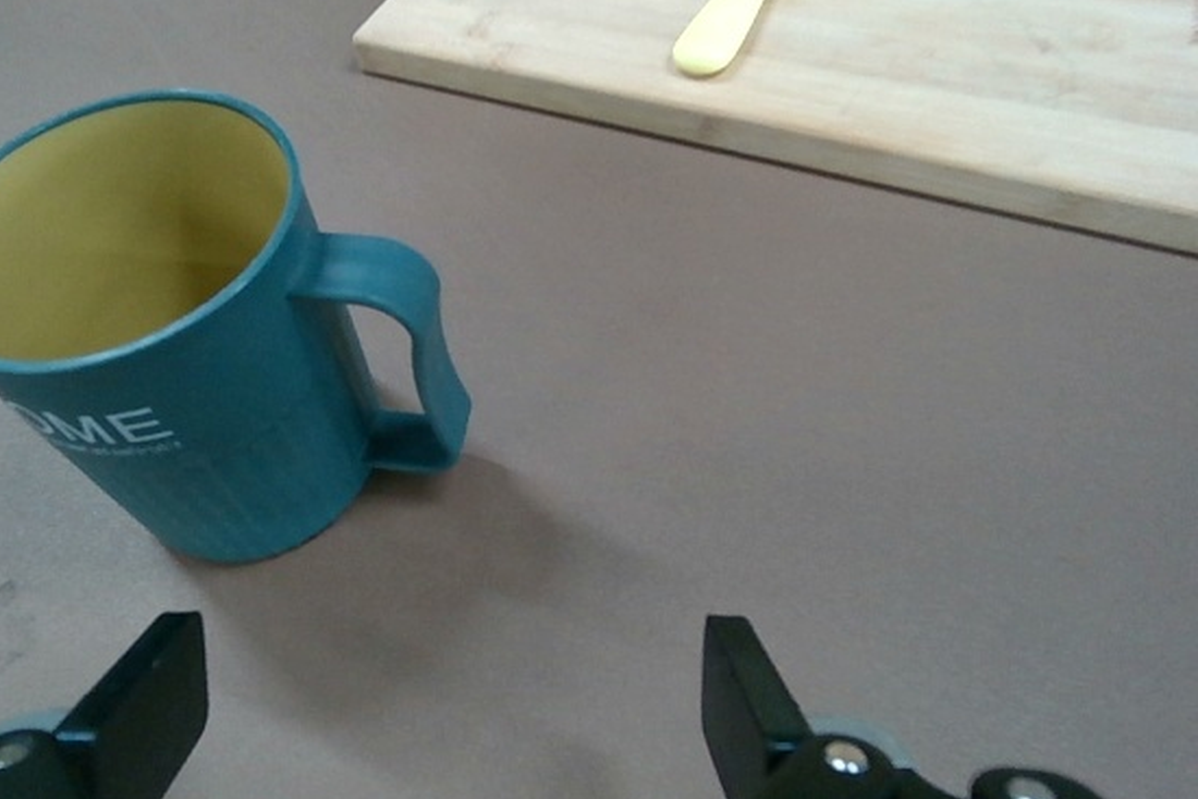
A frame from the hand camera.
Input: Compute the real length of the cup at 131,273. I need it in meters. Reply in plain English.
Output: around 0.119 metres
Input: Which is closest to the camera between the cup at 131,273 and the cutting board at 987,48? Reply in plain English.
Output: I'd say the cup.
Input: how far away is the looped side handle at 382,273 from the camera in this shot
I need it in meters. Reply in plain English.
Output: The depth is 0.178 metres.
